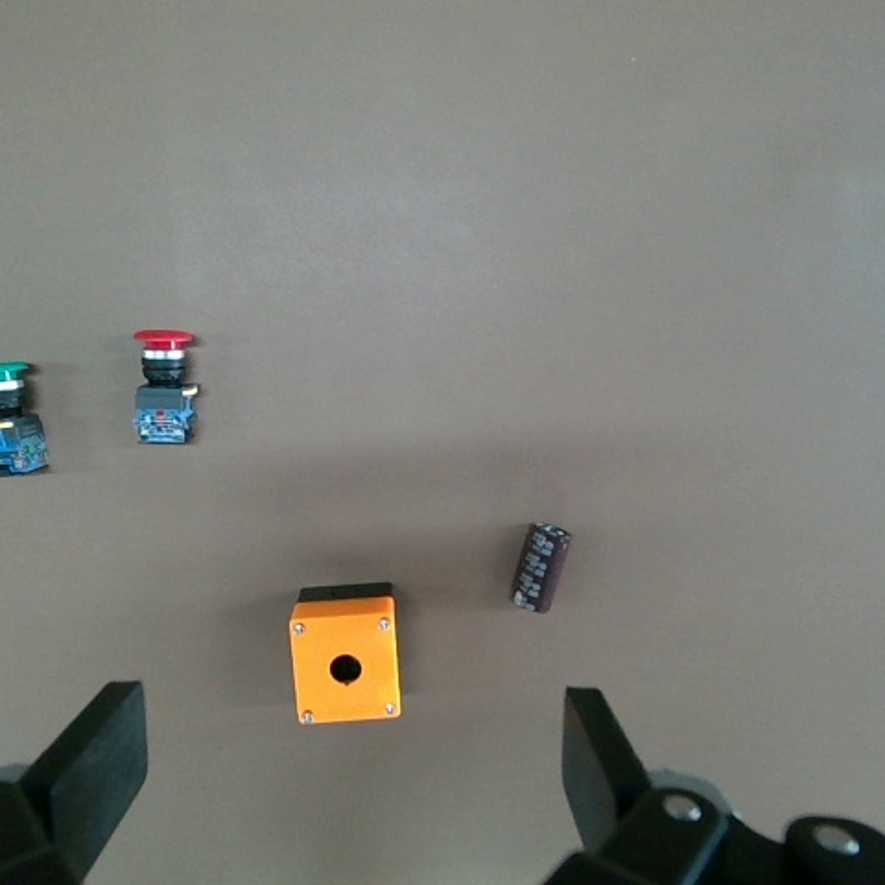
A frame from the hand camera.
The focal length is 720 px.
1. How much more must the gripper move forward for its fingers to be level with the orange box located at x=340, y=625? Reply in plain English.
Projected onto the approach axis, the distance from the fingertips to the orange box located at x=340, y=625 comes to 0.316 m.
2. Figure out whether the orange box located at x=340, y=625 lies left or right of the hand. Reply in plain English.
Measured against the claw, the orange box located at x=340, y=625 lies left.
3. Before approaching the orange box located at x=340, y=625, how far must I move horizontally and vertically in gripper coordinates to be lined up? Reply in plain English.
Aligning the claw with the orange box located at x=340, y=625 in the gripper's frame takes 0.033 m to the left and 0.101 m down.
